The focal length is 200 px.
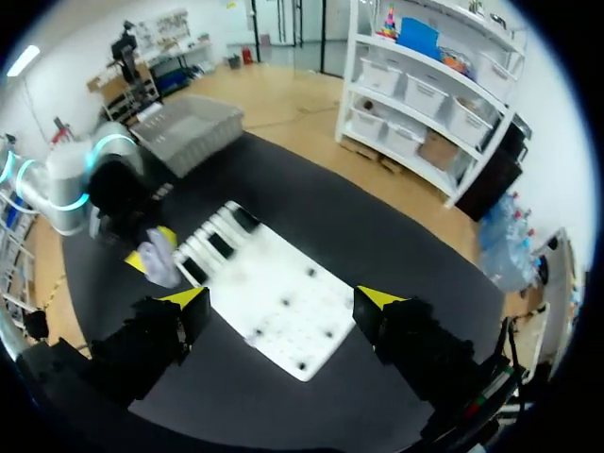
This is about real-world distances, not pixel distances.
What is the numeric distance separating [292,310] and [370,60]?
147.5cm

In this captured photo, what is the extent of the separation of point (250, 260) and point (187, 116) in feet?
1.958

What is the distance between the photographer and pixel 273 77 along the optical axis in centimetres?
255.3

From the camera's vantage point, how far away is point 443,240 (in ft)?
3.701

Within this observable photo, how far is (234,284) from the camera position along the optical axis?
0.288m

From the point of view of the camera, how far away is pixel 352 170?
4.806 ft

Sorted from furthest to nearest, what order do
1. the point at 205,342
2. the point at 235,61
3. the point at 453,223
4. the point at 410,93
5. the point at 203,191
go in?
1. the point at 235,61
2. the point at 453,223
3. the point at 410,93
4. the point at 203,191
5. the point at 205,342

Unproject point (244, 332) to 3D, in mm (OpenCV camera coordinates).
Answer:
(-65, 162, 250)

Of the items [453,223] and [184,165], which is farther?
[453,223]

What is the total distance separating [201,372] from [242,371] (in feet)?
0.219

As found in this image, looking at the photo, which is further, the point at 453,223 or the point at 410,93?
the point at 453,223

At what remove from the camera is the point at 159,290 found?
0.919 feet

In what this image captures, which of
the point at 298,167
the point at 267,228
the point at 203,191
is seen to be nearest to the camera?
the point at 267,228

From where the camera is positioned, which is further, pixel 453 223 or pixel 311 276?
pixel 453 223

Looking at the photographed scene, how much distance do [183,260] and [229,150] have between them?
29.0 centimetres

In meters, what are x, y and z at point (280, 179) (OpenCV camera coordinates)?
(-0.019, -0.083, 0.405)

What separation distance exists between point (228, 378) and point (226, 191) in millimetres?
343

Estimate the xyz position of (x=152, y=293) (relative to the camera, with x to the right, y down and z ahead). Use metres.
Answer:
(-0.244, 0.129, 0.276)

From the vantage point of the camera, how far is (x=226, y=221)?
1.129 ft

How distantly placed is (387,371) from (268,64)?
4350 millimetres

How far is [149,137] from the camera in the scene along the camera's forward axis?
1.679 feet

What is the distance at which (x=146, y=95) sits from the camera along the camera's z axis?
4.398 ft

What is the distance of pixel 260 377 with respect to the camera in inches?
8.57
